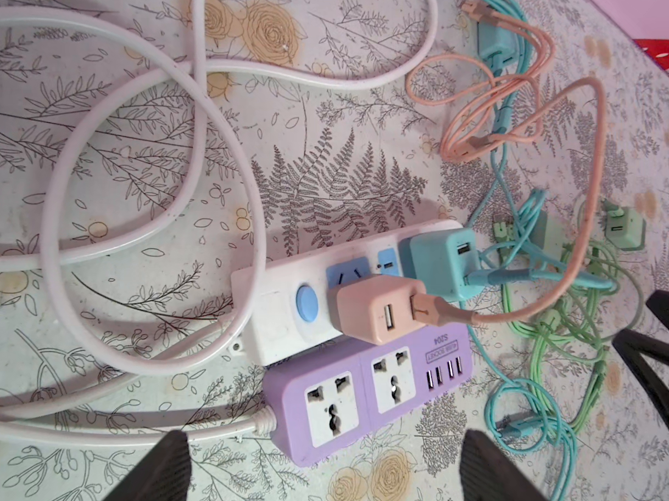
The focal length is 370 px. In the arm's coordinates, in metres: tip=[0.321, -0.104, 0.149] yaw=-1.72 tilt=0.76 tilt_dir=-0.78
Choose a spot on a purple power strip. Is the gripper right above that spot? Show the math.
Purple power strip: at (363, 395)
Spot straight below the gripper: (203, 361)
Gap right in the picture ≈ 0.095 m
Gap up in the picture ≈ -0.024 m
Picture right, in the arm's axes = (cos(yaw), sin(yaw)) = (cos(-1.72), sin(-1.72)) = (-0.149, -0.989)
Picture up, in the arm's axes = (-sin(yaw), cos(yaw)) = (0.989, -0.149)
Move = gap right * picture right + gap up * picture up = 0.095 * (-0.149, -0.989) + (-0.024) * (0.989, -0.149) = (-0.038, -0.090) m
Target = tip + move = (0.321, -0.104) + (-0.038, -0.090) = (0.283, -0.194) m
Distance to move = sqrt((-0.038)^2 + (-0.090)^2) = 0.098 m
Lined up (within 0.02 m)? 0.098 >= 0.02, so no
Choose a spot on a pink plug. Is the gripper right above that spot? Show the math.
Pink plug: at (372, 308)
Spot straight below the gripper: (203, 361)
Gap right in the picture ≈ 0.067 m
Gap up in the picture ≈ 0.030 m
Picture right, in the arm's axes = (cos(yaw), sin(yaw)) = (cos(-1.72), sin(-1.72)) = (-0.149, -0.989)
Picture up, in the arm's axes = (-sin(yaw), cos(yaw)) = (0.989, -0.149)
Move = gap right * picture right + gap up * picture up = 0.067 * (-0.149, -0.989) + 0.030 * (0.989, -0.149) = (0.020, -0.071) m
Target = tip + move = (0.321, -0.104) + (0.020, -0.071) = (0.341, -0.175) m
Distance to move = sqrt(0.020^2 + (-0.071)^2) = 0.074 m
Lined up (within 0.02 m)? 0.074 >= 0.02, so no
